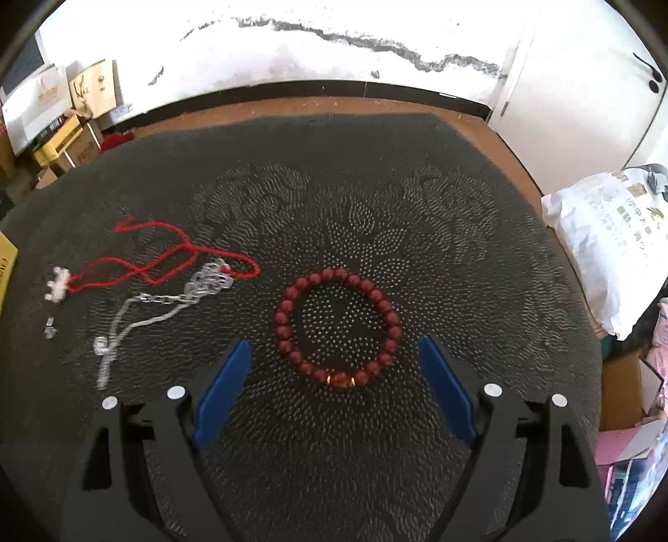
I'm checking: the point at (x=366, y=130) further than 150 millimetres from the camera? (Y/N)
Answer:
Y
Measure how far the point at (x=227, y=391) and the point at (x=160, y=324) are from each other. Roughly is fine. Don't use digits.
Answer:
eighty-one millimetres
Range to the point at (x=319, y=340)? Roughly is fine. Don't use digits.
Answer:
one hundred thirty millimetres
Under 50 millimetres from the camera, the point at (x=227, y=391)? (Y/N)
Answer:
N
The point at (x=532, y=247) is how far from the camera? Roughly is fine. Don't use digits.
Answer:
one hundred seventy-one millimetres
